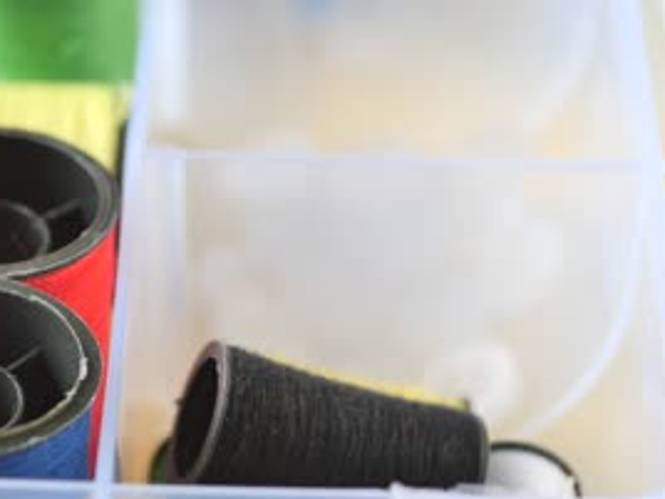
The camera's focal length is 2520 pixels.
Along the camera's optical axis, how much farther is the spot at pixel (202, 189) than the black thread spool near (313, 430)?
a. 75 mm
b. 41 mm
b
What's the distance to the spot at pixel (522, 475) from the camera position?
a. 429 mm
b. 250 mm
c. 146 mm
b
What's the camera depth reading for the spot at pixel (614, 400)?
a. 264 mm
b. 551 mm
a
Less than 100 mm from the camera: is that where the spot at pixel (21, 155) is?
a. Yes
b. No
b
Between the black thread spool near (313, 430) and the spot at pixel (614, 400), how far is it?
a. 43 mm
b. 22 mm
a
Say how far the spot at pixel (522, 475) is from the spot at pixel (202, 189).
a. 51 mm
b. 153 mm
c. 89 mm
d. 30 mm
a
